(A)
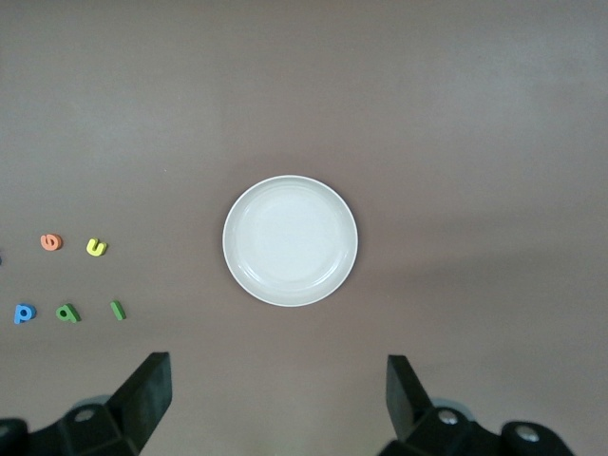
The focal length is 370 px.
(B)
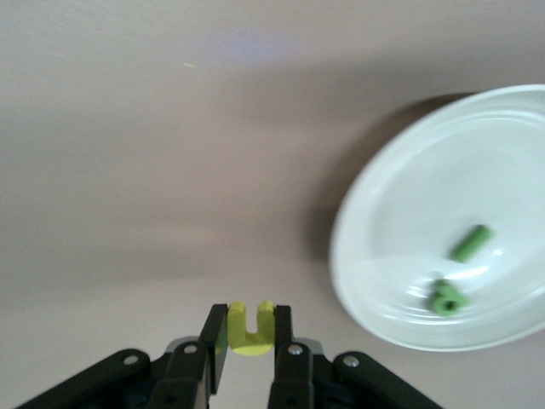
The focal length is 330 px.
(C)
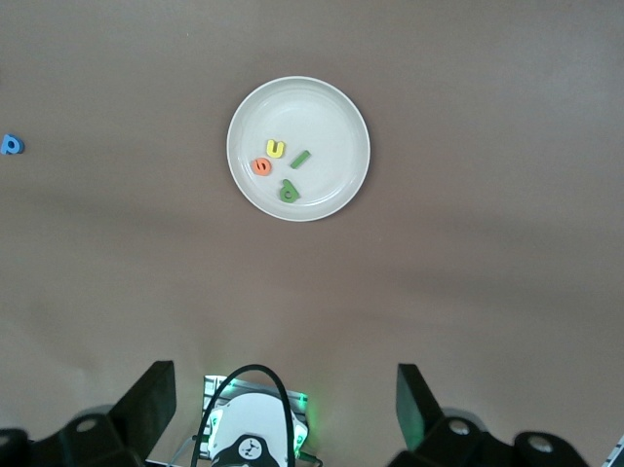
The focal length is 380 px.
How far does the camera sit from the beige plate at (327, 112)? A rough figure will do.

52 centimetres or so.

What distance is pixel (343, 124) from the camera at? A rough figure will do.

Looks like 52 centimetres.

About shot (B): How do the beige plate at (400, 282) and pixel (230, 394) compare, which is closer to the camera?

It looks like the beige plate at (400, 282) is nearer.

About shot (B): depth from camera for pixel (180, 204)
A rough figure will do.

It's roughly 22 centimetres from the lens.

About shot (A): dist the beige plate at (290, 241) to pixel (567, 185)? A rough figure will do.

~43 centimetres

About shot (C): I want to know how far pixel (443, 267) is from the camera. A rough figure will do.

About 59 centimetres.

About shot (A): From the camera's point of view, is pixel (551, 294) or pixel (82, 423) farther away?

I think pixel (551, 294).

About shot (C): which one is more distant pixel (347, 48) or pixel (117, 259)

Pixel (117, 259) is farther.

